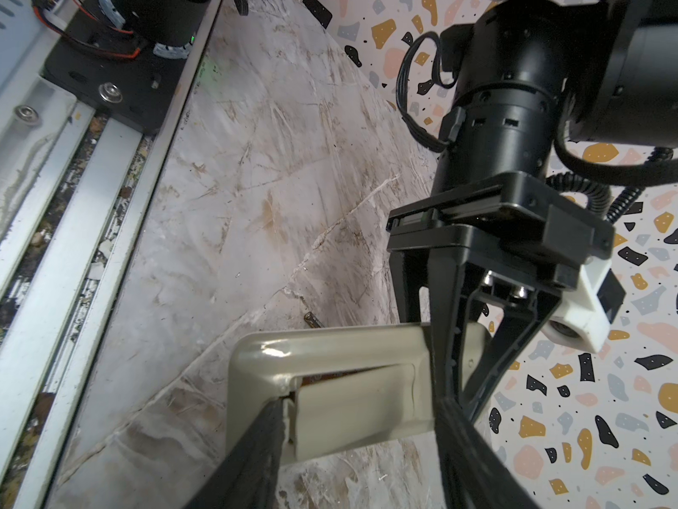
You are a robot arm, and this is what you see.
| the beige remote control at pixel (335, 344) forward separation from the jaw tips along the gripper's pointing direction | 2.9 centimetres |
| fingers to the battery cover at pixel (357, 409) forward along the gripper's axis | 1.7 centimetres |
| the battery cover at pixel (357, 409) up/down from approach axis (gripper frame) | down 2.1 centimetres |
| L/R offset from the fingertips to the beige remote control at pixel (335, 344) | left 0.9 centimetres |
